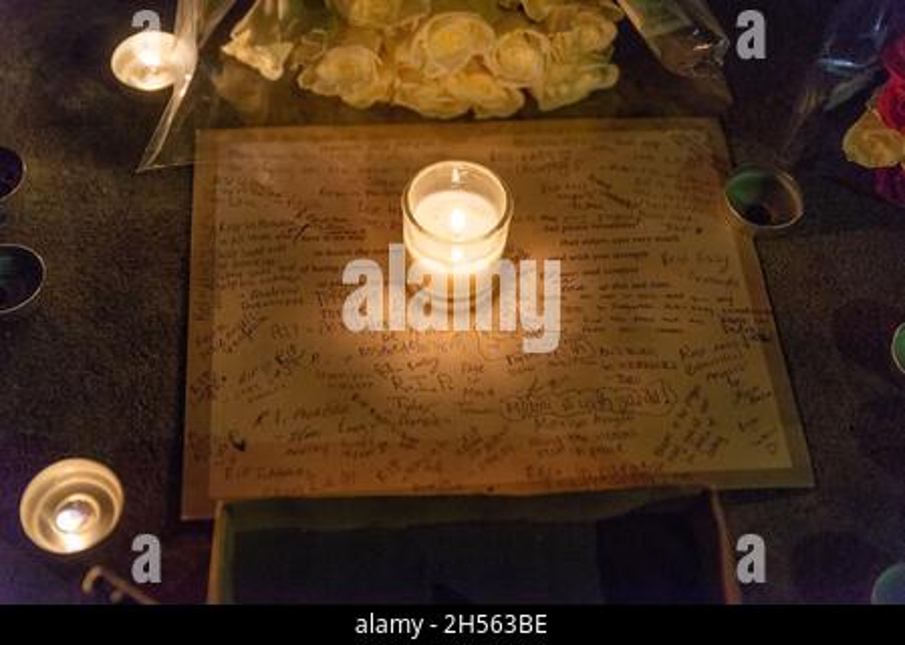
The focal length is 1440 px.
What's the camera depth reading for the handwritten memorial poster located at 480,392? Reply in plain English. Answer: Seen from the camera, the handwritten memorial poster located at 480,392 lies at a depth of 64.9cm.
I want to know how far the small metal candle holder located at 71,506 is from the camera. Reply in plain English. Answer: The depth of the small metal candle holder located at 71,506 is 62.1cm.
Estimate depth: the white rose located at 573,81. Reply in plain English. Answer: The camera sees the white rose located at 573,81 at a depth of 72.4cm.
Estimate the extra distance from the camera to the point at 162,210 compared with the point at 599,545. Reply in plain English. Answer: The distance from the camera to the point at 162,210 exceeds that to the point at 599,545 by 9.6cm.
